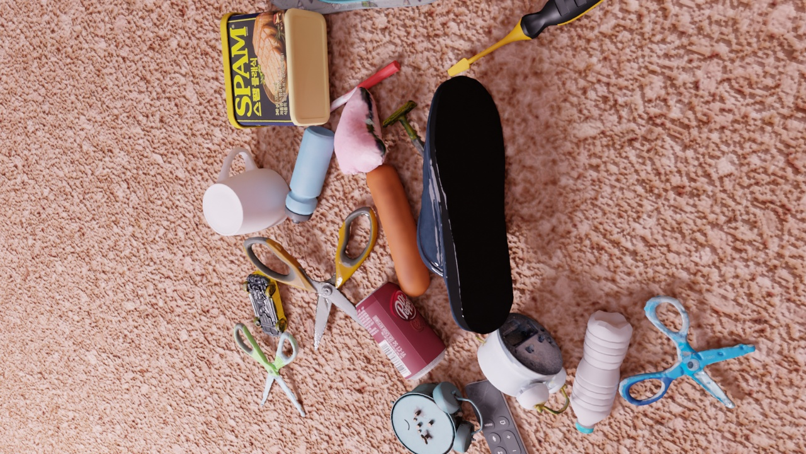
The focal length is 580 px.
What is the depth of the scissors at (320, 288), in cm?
75.9
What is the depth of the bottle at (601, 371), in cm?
61.4
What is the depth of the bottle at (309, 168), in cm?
73.2
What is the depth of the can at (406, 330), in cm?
70.5
